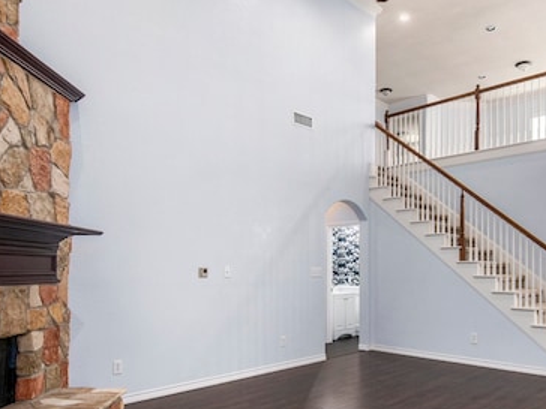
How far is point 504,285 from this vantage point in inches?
226

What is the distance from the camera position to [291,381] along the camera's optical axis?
516cm

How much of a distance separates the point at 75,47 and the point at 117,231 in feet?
5.29

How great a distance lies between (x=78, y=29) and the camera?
456cm

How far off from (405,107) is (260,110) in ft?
21.7

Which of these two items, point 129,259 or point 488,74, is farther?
point 488,74

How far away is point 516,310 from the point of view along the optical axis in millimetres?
5326

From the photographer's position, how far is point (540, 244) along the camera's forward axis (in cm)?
518

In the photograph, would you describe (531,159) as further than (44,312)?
Yes

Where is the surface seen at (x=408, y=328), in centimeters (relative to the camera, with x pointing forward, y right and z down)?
(644, 193, 177)

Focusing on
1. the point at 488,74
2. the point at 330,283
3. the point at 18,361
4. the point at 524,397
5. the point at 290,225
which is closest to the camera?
the point at 18,361

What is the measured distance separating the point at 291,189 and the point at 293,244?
28.0 inches

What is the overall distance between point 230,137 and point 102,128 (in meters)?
1.45

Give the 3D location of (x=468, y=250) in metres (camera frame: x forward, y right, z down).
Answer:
(6.11, 2.66, 0.62)

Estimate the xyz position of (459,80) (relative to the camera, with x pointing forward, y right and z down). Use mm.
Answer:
(10202, 4106, -2719)

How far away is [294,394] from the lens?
15.1 ft

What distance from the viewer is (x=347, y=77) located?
7.22m

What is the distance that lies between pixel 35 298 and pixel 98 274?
807 mm

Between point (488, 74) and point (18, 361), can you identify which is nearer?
point (18, 361)

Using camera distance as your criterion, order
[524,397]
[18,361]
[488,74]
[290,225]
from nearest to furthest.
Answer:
[18,361] → [524,397] → [290,225] → [488,74]

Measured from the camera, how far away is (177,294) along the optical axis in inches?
195

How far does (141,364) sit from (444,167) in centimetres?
561

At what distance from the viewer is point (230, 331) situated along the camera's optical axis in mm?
5340
